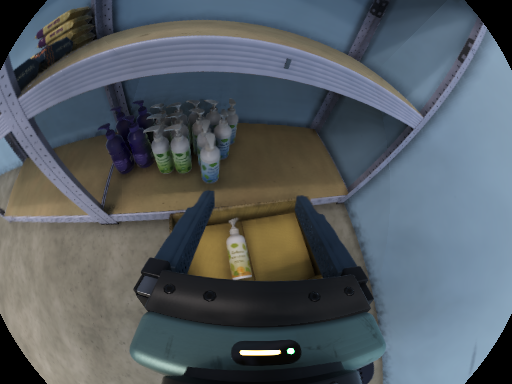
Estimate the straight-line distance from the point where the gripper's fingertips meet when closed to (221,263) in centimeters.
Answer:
35.7

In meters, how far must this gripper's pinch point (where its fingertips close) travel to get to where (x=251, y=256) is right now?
0.361

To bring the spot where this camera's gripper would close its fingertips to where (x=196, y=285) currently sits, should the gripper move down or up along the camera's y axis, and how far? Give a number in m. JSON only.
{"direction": "down", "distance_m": 0.025}

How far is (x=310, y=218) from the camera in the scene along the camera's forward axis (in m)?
0.125

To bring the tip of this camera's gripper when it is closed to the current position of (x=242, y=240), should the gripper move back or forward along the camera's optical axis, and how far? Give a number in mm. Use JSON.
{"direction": "forward", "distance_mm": 283}

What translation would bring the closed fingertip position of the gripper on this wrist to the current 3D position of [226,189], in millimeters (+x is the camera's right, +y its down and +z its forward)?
(-89, -16, 346)

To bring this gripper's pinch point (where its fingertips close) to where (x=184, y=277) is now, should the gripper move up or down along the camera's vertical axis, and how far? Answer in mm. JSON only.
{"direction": "down", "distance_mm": 24}

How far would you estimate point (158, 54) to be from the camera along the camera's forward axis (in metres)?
0.118

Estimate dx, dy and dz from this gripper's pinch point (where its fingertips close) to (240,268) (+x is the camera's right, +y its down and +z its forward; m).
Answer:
(-0.039, 0.187, 0.239)

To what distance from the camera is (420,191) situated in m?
0.331

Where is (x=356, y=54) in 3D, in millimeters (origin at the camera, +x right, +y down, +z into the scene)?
(398, -544, 436)

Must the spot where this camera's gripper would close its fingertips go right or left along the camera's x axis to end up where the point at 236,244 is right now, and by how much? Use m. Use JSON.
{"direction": "left", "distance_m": 0.051}

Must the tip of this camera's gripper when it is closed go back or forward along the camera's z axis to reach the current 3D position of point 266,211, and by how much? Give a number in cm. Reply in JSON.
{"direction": "forward", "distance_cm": 34.5}

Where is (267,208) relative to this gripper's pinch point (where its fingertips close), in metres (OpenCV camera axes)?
(0.034, 0.039, 0.325)

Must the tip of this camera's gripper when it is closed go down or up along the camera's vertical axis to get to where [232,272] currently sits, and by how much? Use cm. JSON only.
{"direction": "down", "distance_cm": 20.2}

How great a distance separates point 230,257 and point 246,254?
4.4 centimetres

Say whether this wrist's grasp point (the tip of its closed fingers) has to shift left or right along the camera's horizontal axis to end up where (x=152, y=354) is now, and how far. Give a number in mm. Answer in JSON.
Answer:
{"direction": "left", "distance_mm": 27}

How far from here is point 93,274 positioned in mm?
319

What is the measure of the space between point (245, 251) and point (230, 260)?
47 mm

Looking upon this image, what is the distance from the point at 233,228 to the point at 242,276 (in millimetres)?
138
